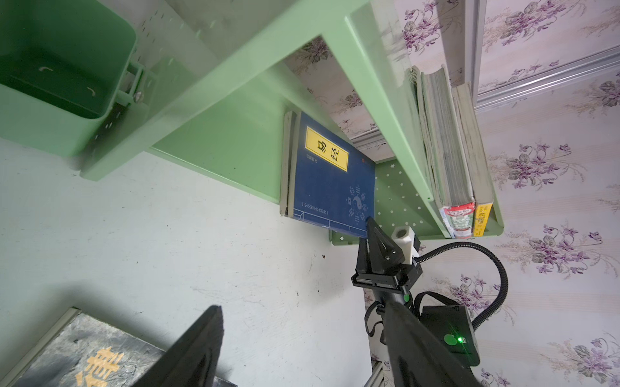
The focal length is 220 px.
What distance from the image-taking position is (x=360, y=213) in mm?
369

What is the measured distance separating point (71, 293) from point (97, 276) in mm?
20

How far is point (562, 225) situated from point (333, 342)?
2.096 feet

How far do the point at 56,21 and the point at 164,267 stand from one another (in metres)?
0.230

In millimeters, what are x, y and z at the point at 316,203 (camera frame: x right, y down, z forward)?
(8, 12, 283)

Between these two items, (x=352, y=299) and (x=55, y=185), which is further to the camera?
(x=352, y=299)

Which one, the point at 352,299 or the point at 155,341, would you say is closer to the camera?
the point at 155,341

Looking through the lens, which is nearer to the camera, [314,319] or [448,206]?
[448,206]

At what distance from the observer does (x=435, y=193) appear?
0.791 feet

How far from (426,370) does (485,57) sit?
0.717m

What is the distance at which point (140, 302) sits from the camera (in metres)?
0.234

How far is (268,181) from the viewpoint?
9.70 inches

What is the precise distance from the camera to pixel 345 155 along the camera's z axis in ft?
1.155

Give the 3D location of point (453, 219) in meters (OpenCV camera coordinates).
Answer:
(0.186, 0.032, 0.287)

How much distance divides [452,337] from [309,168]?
1.024ft

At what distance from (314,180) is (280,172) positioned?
0.155ft

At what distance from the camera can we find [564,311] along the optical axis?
545 millimetres

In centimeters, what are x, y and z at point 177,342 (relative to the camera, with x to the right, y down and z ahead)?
(-4.4, 4.6, 7.2)

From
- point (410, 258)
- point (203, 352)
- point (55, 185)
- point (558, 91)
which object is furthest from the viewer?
point (558, 91)

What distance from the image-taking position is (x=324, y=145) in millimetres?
309

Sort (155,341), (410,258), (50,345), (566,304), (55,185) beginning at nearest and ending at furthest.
(50,345)
(55,185)
(155,341)
(410,258)
(566,304)

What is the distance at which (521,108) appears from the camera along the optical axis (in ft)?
2.069

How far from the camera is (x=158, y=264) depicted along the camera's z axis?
0.253 meters
